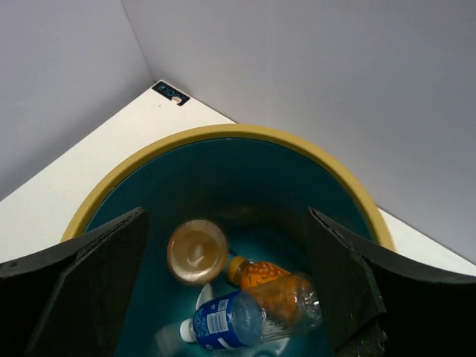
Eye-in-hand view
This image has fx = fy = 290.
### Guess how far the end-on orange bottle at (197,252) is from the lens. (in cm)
34.5 cm.

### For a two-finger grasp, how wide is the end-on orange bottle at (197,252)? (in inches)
2.9 in.

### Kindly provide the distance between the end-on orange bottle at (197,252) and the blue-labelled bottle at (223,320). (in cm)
9.7 cm.

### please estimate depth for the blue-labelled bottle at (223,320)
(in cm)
36.5 cm.

